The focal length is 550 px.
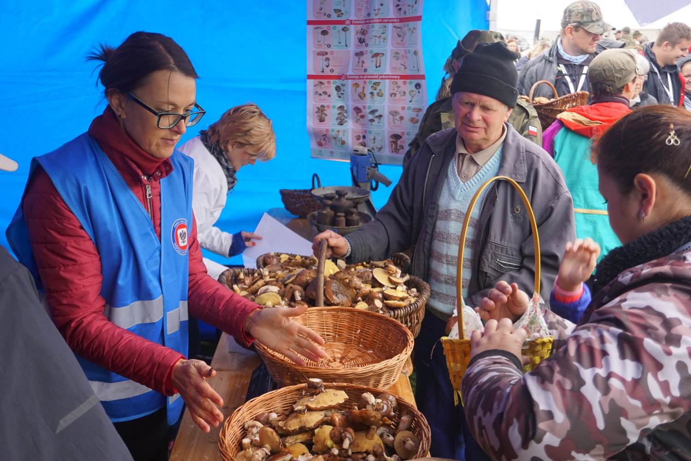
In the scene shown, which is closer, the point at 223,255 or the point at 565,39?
the point at 223,255

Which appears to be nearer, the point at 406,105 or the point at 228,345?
the point at 228,345

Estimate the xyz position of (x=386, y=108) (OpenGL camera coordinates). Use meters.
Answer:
(0.32, 0.96, -4.29)

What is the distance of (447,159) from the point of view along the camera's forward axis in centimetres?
261

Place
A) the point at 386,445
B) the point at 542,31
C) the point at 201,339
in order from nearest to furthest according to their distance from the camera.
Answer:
1. the point at 386,445
2. the point at 201,339
3. the point at 542,31

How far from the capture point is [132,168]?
5.70 feet

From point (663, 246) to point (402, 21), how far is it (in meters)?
3.36

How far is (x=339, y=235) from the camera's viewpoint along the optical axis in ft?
8.39

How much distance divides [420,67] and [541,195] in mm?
2065

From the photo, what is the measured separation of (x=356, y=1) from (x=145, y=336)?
322 cm

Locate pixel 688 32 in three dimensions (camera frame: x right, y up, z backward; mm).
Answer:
(3537, 2038, -5633)

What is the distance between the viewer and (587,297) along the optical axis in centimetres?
176

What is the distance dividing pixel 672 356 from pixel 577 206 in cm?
286

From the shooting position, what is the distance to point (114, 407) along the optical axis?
1814 millimetres

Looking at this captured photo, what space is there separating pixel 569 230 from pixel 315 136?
2662mm

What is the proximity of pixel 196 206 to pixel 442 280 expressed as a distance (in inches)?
59.3

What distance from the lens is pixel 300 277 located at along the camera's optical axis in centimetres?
229

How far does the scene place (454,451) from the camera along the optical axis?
2.81 meters

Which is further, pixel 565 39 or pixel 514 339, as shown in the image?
pixel 565 39

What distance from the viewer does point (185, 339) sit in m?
2.00

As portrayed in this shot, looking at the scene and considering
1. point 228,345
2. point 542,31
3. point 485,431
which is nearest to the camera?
point 485,431

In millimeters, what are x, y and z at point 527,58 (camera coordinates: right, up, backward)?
(2598, 2447, -7797)

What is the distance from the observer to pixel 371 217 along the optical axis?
3512mm
